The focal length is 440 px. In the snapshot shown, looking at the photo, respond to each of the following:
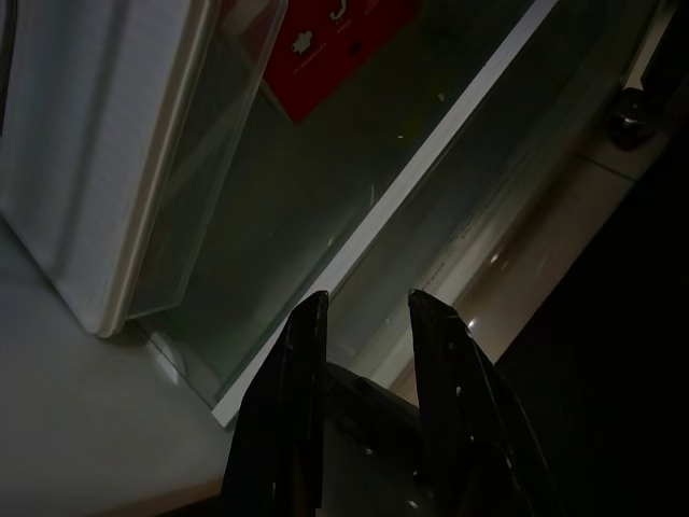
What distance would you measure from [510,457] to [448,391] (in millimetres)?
16

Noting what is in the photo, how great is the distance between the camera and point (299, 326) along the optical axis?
0.093 meters

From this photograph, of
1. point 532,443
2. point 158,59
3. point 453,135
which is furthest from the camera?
point 453,135

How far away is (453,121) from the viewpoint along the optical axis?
0.246 metres

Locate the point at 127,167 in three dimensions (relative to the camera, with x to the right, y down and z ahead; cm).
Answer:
(-9.7, -3.8, 19.4)

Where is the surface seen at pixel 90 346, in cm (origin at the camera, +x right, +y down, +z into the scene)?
(-12.6, 4.6, 21.5)

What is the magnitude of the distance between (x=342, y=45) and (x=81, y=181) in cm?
16.8

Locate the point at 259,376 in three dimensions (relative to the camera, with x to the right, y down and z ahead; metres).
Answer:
(-0.016, 0.023, 0.081)

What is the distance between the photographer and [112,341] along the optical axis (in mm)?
230

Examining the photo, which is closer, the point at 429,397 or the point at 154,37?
the point at 429,397

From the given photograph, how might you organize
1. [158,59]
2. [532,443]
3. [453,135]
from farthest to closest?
[453,135] → [158,59] → [532,443]

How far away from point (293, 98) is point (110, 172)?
0.118 m

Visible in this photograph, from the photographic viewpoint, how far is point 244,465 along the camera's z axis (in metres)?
0.066

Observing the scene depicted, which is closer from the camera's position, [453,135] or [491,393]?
[491,393]

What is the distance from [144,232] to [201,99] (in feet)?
0.219

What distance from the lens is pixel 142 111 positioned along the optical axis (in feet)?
0.602

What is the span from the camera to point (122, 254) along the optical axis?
0.675 ft

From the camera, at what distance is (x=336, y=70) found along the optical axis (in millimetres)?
281

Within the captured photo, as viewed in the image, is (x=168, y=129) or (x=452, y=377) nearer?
(x=452, y=377)

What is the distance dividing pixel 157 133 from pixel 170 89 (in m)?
0.019

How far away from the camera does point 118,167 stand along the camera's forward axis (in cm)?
19.8

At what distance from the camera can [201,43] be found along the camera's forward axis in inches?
6.74

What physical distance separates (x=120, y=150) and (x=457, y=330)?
0.576 ft
